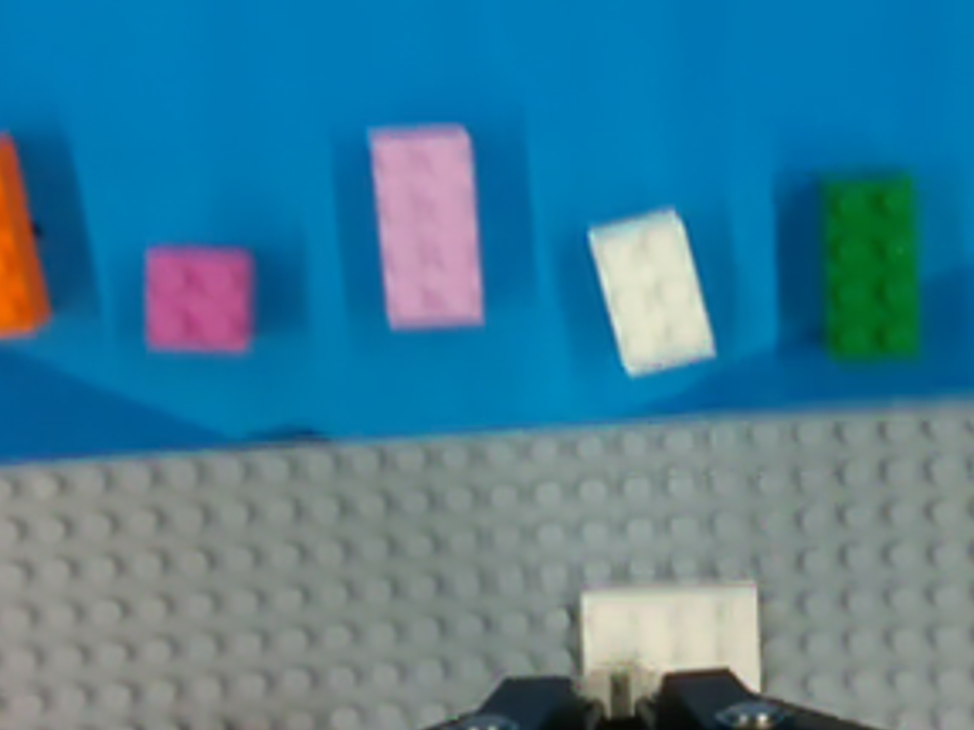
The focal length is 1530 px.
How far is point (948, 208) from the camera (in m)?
0.274
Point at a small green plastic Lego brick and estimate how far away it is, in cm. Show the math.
Pixel: (873, 283)
Edges: (872, 178), (872, 358)
Span in pixels = 358 − 178 = 180 px
Real span ≈ 3.2 cm
Distance from the camera = focal length × real span / span in pixels = 1530 × 3.2 / 180 = 27.2 cm
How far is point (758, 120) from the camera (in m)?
0.269
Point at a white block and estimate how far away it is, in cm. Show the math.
Pixel: (639, 249)
Edges: (632, 217), (671, 365)
Span in pixels = √((671 − 632)² + (365 − 217)²) = 153 px
Real span ≈ 2.7 cm
Distance from the camera = focal length × real span / span in pixels = 1530 × 2.7 / 153 = 27.0 cm
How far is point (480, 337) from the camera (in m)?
0.273
